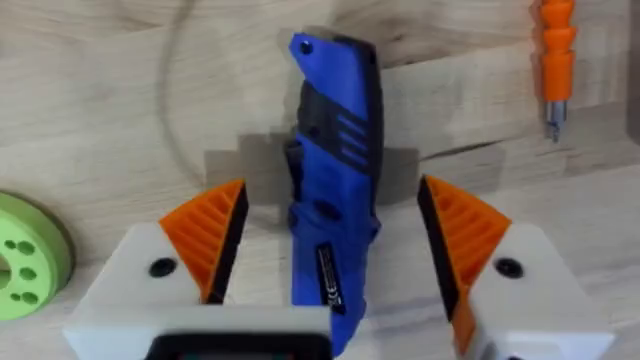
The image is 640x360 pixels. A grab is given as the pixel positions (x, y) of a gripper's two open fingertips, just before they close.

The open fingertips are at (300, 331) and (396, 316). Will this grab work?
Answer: No

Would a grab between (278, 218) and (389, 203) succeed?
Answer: Yes

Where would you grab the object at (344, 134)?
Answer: [[270, 197], [391, 191]]

